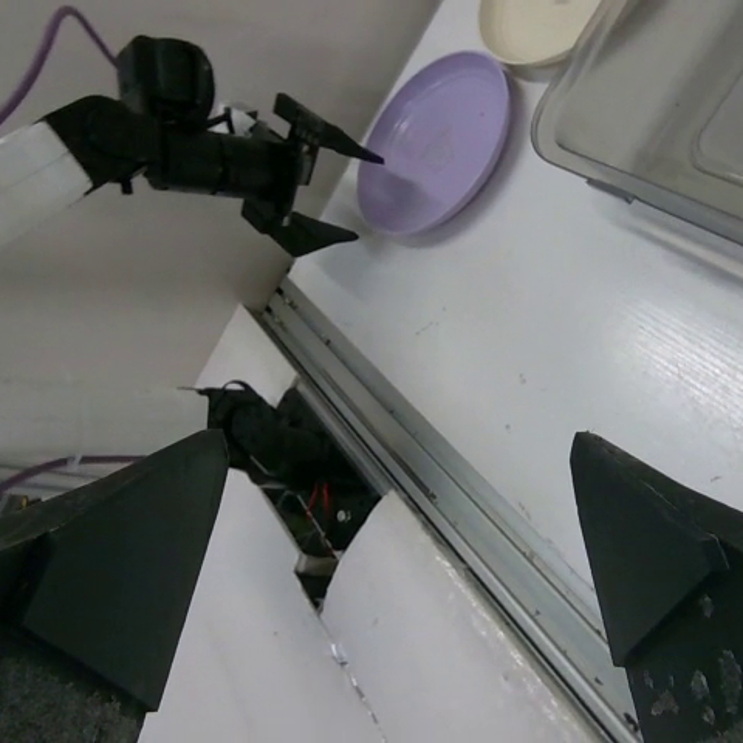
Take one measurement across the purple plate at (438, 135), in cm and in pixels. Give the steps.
True span ≈ 20.2 cm
Edges: (373, 227), (497, 62)
Span in pixels = √((497 − 373)² + (227 − 62)²) = 206 px
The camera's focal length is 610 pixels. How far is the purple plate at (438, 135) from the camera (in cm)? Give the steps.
Depth = focal length × true span / span in pixels = 610 × 20.2 / 206 = 59.8 cm
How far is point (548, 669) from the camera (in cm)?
41.5
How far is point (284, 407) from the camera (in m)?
0.69
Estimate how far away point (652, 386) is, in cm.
41.4
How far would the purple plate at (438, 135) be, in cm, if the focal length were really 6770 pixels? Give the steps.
Depth = focal length × true span / span in pixels = 6770 × 20.2 / 206 = 663.9 cm
